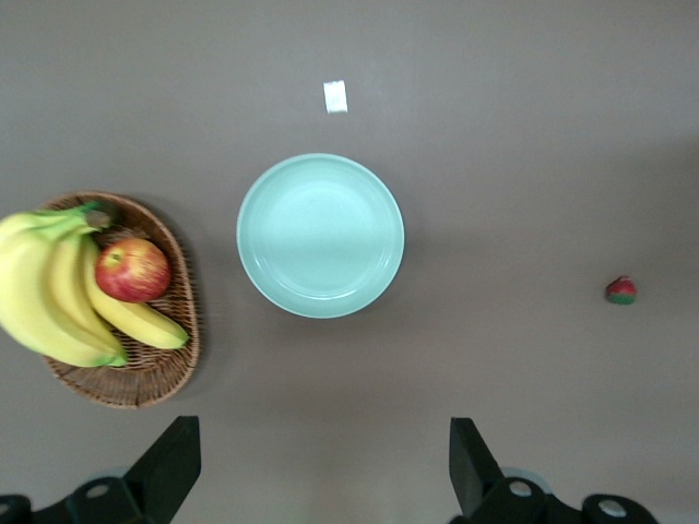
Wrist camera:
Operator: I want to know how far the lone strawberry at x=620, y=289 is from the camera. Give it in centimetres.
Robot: Approximately 52.6 cm
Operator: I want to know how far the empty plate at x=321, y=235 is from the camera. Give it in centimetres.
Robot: Approximately 52.3 cm
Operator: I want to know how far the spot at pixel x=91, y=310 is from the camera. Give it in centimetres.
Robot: Approximately 49.4 cm
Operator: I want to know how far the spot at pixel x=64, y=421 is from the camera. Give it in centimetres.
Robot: Approximately 59.1 cm
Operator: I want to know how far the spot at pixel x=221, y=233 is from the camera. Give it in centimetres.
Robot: Approximately 52.6 cm
